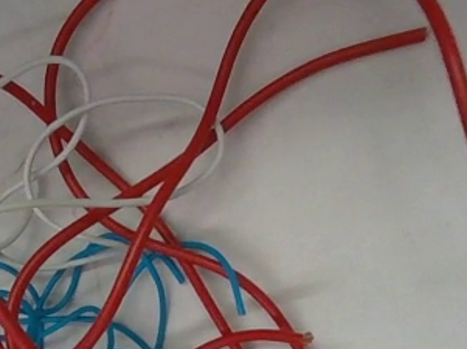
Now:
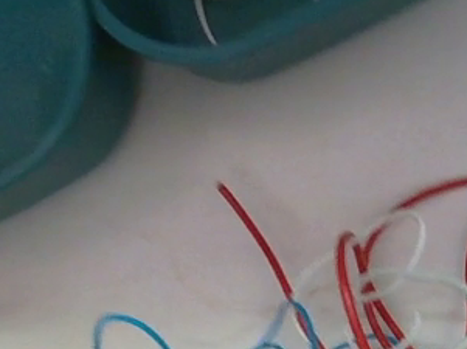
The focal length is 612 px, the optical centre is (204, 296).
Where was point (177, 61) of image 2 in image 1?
out of view
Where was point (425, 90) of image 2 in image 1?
out of view
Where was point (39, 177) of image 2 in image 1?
out of view
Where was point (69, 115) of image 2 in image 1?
out of view
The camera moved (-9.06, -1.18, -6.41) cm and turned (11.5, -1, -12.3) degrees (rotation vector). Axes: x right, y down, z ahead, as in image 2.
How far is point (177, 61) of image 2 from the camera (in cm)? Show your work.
Same point in image 1: out of view, so can't triangulate
Depth by eye ≈ 20.0 cm
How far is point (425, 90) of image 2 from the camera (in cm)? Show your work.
Same point in image 1: out of view, so can't triangulate
Depth by eye ≈ 23.7 cm
